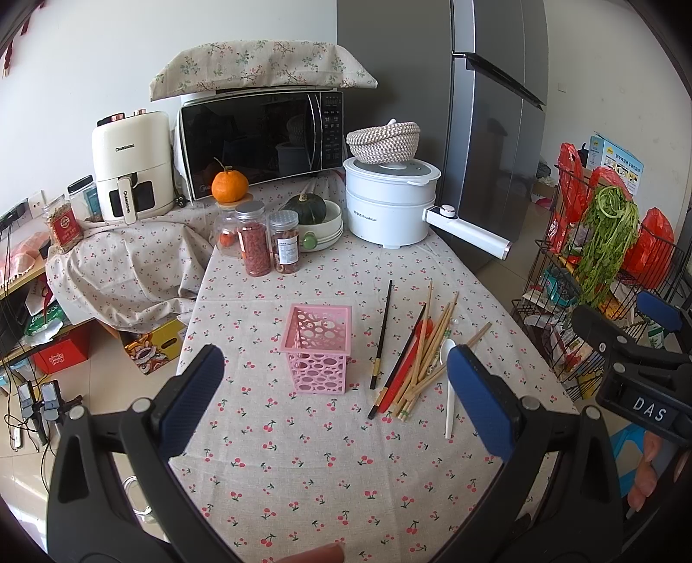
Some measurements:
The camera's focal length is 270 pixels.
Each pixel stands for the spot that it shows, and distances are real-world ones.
Query: Can you measure point <296, 53> to point <519, 301>? Round it. Tell me briefly.
Result: About 0.85 meters apart.
Query: Which is further into the scene, point <296, 53> or point <137, 390>? Tell me briefly.
Result: point <137, 390>
Query: Give the 3D distance separating point <164, 321> and point <348, 223>. Round it. Answer in a sentence.
Result: That's roughly 0.59 meters.
Query: Of point <519, 301> and point <531, 248>, which one is farther from the camera? Answer in a sentence.
Result: The more distant is point <531, 248>.
Query: Does point <172, 306> fall at a range of less than 0.4 meters from the camera? Reply YES or NO.
Result: NO
Query: Any idea how far point <531, 248> is from point <172, 306>? Round it. Answer in a sentence.
Result: It comes to 1.73 meters.
Query: What is the distance between the camera and point <348, 223>? Round it. Tell me briefly.
Result: Roughly 0.66 meters from the viewpoint.
Query: What's the camera's distance to point <164, 321>? Round it. Tell me briefly.
Result: Depth: 0.64 meters.
